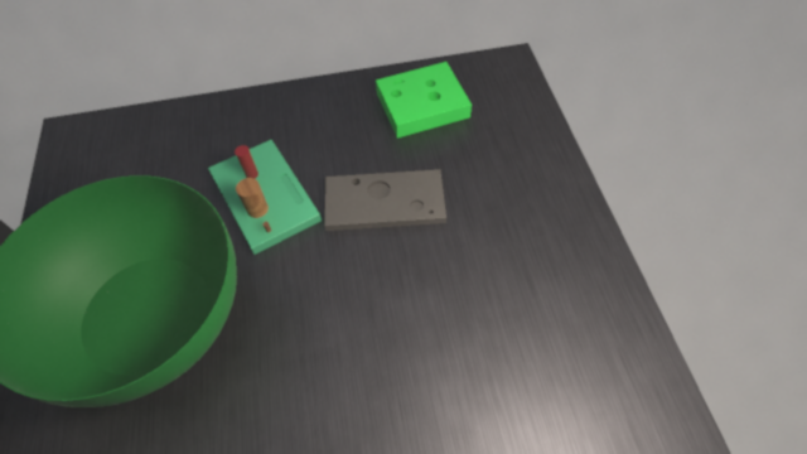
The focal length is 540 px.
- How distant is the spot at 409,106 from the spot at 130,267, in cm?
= 40.9
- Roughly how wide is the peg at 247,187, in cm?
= 2.7
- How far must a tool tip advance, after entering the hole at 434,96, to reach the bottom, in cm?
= 1.2
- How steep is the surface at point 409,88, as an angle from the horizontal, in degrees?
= 1
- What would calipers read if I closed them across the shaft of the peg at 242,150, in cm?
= 1.7
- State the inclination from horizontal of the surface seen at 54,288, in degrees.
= 49
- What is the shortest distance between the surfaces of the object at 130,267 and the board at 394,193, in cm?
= 11.7
